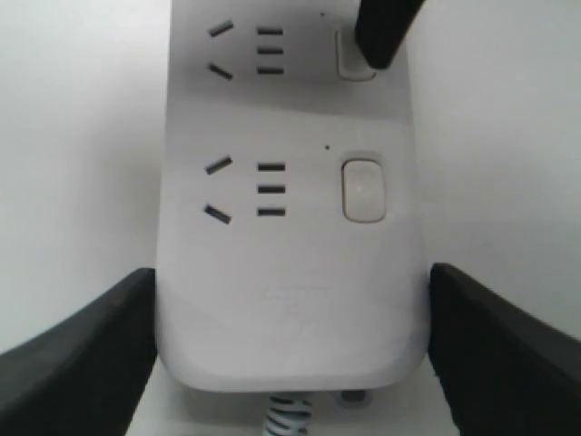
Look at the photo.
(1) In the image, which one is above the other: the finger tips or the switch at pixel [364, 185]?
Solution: the switch at pixel [364, 185]
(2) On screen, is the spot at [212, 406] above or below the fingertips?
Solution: below
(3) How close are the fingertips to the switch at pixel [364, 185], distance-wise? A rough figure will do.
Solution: ~4 centimeters
